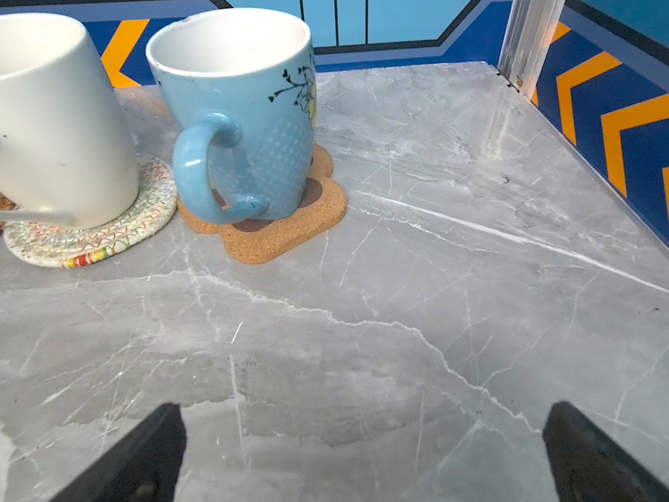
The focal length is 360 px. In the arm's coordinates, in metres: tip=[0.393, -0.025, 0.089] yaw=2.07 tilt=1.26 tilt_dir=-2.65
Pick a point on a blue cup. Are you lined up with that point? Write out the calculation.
Blue cup: pixel (235, 104)
Spot straight below the gripper: (364, 490)
Offset right in the picture ~ -0.060 m
Offset up in the picture ~ 0.122 m
Picture right, in the arm's axes = (cos(yaw), sin(yaw)) = (cos(2.07), sin(2.07)) = (-0.479, 0.878)
Picture up, in the arm's axes = (-sin(yaw), cos(yaw)) = (-0.878, -0.479)
Move = offset right * picture right + offset up * picture up = -0.060 * (-0.479, 0.878) + 0.122 * (-0.878, -0.479) = (-0.078, -0.111) m
Goal = tip + move = (0.393, -0.025) + (-0.078, -0.111) = (0.315, -0.136) m
Length of the move = sqrt((-0.078)**2 + (-0.111)**2) = 0.136 m
Lined up (within 0.02 m)? 0.136 >= 0.02, so no
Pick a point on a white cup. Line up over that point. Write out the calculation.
White cup: pixel (5, 82)
Spot straight below the gripper: (364, 490)
Offset right in the picture ~ -0.160 m
Offset up in the picture ~ 0.124 m
Picture right, in the arm's axes = (cos(yaw), sin(yaw)) = (cos(2.07), sin(2.07)) = (-0.479, 0.878)
Picture up, in the arm's axes = (-sin(yaw), cos(yaw)) = (-0.878, -0.479)
Move = offset right * picture right + offset up * picture up = -0.160 * (-0.479, 0.878) + 0.124 * (-0.878, -0.479) = (-0.032, -0.200) m
Goal = tip + move = (0.393, -0.025) + (-0.032, -0.200) = (0.361, -0.225) m
Length of the move = sqrt((-0.032)**2 + (-0.200)**2) = 0.203 m
Lined up already (within 0.02 m)? 0.203 >= 0.02, so no
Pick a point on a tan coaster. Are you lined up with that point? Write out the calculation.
Tan coaster: pixel (256, 241)
Spot straight below the gripper: (364, 490)
Offset right in the picture ~ -0.069 m
Offset up in the picture ~ 0.124 m
Picture right, in the arm's axes = (cos(yaw), sin(yaw)) = (cos(2.07), sin(2.07)) = (-0.479, 0.878)
Picture up, in the arm's axes = (-sin(yaw), cos(yaw)) = (-0.878, -0.479)
Move = offset right * picture right + offset up * picture up = -0.069 * (-0.479, 0.878) + 0.124 * (-0.878, -0.479) = (-0.076, -0.120) m
Goal = tip + move = (0.393, -0.025) + (-0.076, -0.120) = (0.317, -0.145) m
Length of the move = sqrt((-0.076)**2 + (-0.120)**2) = 0.142 m
Lined up (within 0.02 m)? 0.142 >= 0.02, so no
